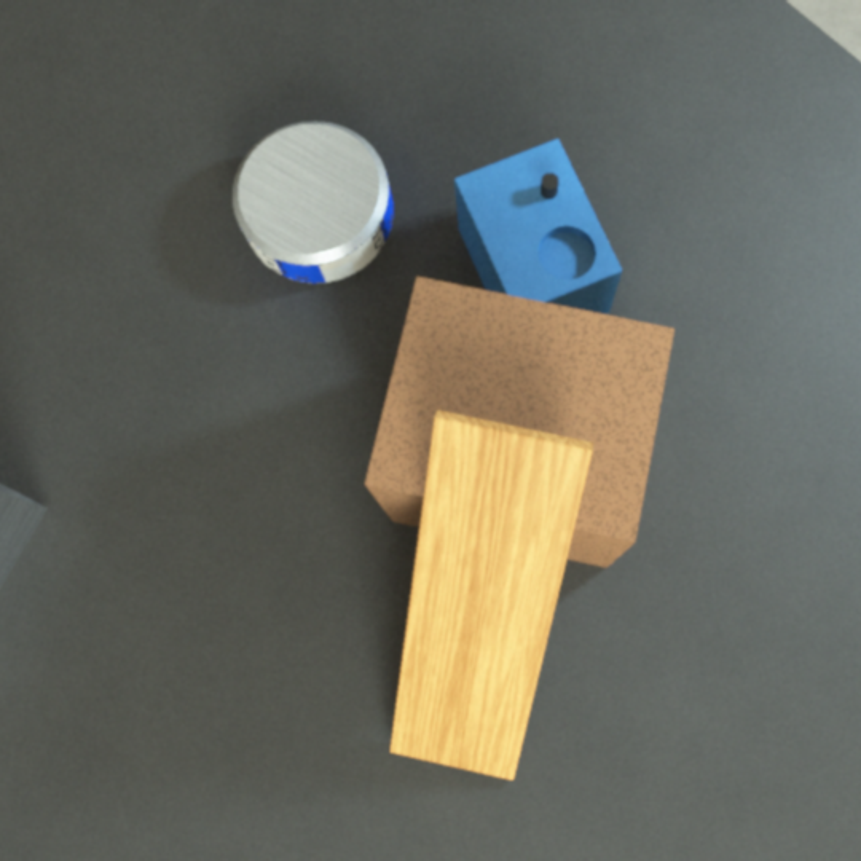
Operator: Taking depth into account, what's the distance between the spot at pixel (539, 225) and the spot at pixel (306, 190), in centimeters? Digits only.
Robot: 13
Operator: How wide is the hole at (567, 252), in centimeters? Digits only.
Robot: 3
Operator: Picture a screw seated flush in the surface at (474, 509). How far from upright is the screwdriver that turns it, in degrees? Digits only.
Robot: 46
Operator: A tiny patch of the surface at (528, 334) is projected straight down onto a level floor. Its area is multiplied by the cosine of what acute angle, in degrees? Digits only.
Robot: 0
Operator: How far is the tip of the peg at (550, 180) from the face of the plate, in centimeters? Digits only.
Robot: 1
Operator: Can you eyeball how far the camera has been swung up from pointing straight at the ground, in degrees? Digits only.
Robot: 14
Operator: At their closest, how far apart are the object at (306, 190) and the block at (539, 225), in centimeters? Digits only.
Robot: 4
